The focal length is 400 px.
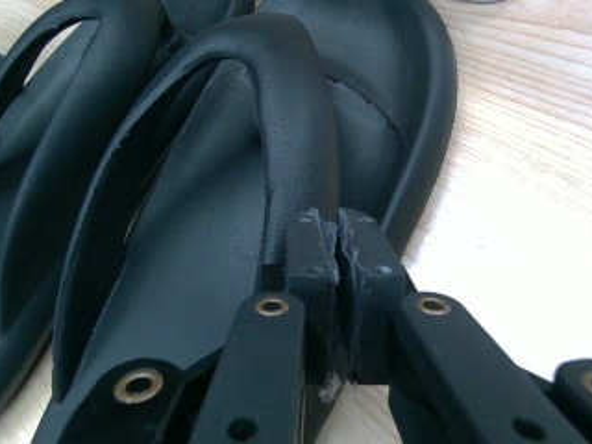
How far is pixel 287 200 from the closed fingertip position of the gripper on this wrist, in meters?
0.020

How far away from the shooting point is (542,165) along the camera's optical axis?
0.149 m

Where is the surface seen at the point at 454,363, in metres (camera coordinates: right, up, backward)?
(0.022, -0.020, -0.057)

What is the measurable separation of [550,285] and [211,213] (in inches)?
5.22

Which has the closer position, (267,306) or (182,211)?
(267,306)

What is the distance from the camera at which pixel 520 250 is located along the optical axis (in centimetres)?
14.2

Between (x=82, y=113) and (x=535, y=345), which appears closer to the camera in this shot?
(x=535, y=345)

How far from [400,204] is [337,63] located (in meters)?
0.085

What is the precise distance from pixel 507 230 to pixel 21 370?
217 millimetres

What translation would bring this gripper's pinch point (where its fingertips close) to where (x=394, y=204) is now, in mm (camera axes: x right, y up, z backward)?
(22, 12, -11)

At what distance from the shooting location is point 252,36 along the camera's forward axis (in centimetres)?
12.1

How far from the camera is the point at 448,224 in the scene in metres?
0.152

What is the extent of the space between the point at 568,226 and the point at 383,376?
0.103 m

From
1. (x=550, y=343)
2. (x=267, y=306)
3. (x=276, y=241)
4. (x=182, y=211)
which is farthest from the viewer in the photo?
(x=182, y=211)

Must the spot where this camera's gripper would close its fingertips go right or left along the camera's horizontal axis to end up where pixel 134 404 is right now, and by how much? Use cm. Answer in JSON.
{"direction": "left", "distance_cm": 3.0}

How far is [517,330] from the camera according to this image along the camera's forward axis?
134 millimetres

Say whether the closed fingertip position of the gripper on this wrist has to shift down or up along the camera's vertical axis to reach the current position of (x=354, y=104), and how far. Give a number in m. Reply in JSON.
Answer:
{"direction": "up", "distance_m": 0.057}

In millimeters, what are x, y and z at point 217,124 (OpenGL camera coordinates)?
(-37, 45, -188)

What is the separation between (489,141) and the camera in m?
0.159

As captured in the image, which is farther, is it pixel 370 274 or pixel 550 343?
pixel 550 343

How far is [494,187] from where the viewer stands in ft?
0.498

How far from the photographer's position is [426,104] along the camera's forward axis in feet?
0.447

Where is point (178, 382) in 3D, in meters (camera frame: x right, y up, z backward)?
(-0.017, -0.023, -0.057)

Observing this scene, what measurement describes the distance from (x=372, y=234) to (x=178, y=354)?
10.9cm

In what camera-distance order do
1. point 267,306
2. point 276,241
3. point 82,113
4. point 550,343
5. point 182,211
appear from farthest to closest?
point 182,211, point 82,113, point 550,343, point 276,241, point 267,306

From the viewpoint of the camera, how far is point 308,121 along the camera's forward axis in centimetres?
10.2
